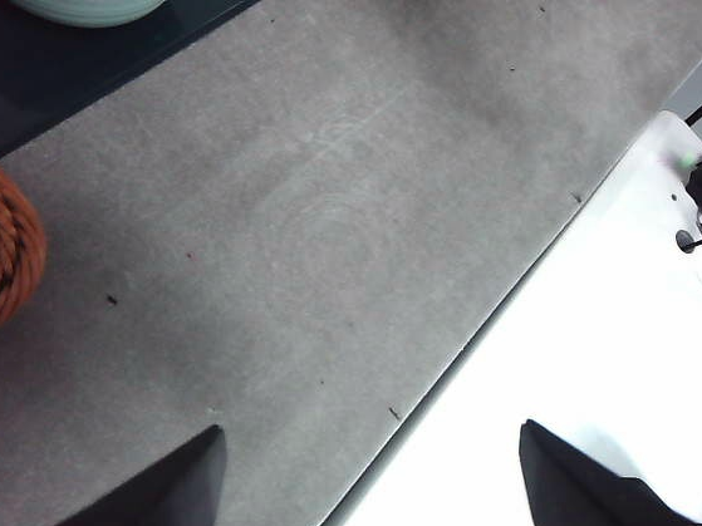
Operator: Looking down the gripper's axis, how far ahead of the tips is the wicker basket seen at (4, 237) (millimetres)? Use a full sentence.
Robot: The fingertips would come level with the wicker basket seen at (4, 237) after a forward move of 99 millimetres.
Operator: Is the wicker basket seen at (4, 237) on the gripper's right or left side? Use a full sentence.
Robot: Relative to the end effector, the wicker basket seen at (4, 237) falls on the left.
Operator: What is the up/down distance the TCP must travel in the tool frame to align with the wicker basket seen at (4, 237) (millimetres)? Use a full sentence.
Robot: In the tool frame, the up-or-down offset from the tool line to the wicker basket seen at (4, 237) is 20 millimetres up.
